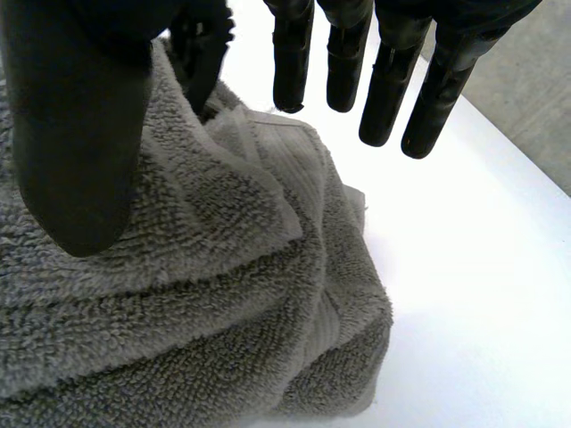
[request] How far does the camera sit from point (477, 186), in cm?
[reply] Estimated at 42.2 cm.
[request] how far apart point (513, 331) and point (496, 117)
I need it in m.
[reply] approx 0.439 m
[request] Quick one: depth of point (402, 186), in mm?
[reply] I'd estimate 357 mm.
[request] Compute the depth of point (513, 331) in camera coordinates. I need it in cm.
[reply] About 29.3 cm.
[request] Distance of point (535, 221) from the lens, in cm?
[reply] Close to 42.7 cm.
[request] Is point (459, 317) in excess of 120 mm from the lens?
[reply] Yes.
